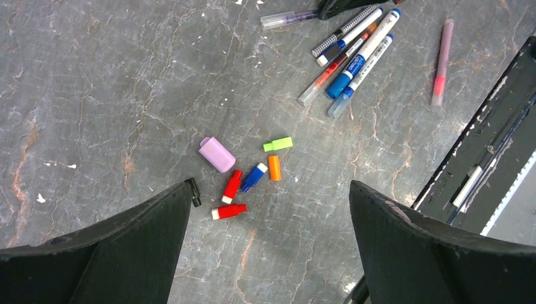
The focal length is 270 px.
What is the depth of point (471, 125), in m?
0.396
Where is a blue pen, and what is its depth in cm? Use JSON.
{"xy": [259, 170], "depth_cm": 32.7}
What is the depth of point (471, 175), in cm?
40.0
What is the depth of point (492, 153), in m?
0.404
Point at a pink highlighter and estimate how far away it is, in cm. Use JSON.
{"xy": [213, 150], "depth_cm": 30.9}
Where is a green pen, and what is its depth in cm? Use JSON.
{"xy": [280, 144], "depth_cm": 33.0}
